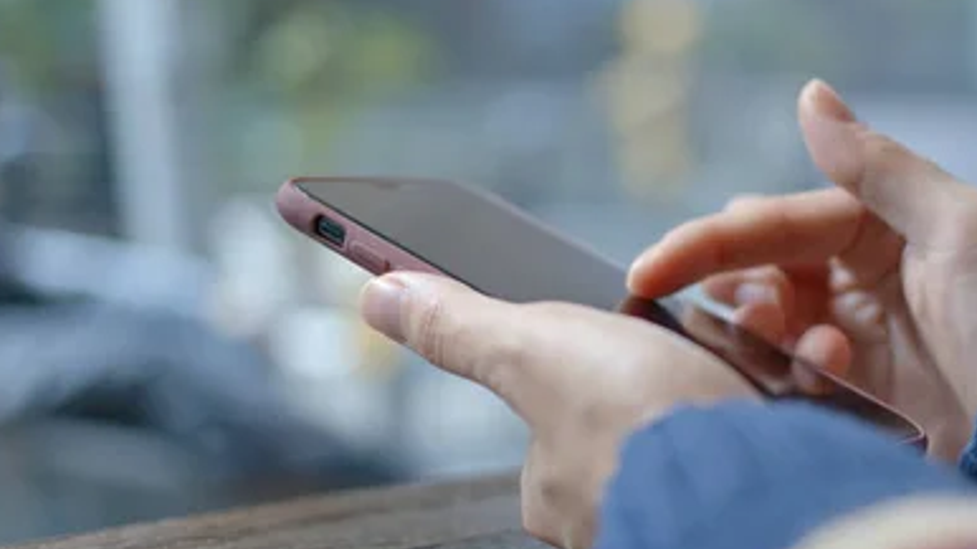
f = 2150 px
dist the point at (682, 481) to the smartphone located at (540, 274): 0.137 m.
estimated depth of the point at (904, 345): 0.530 m.
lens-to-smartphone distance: 0.463 m.
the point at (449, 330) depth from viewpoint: 0.409 m.
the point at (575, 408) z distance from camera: 0.379 m.
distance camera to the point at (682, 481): 0.333 m.
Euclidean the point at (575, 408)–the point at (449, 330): 0.042 m.
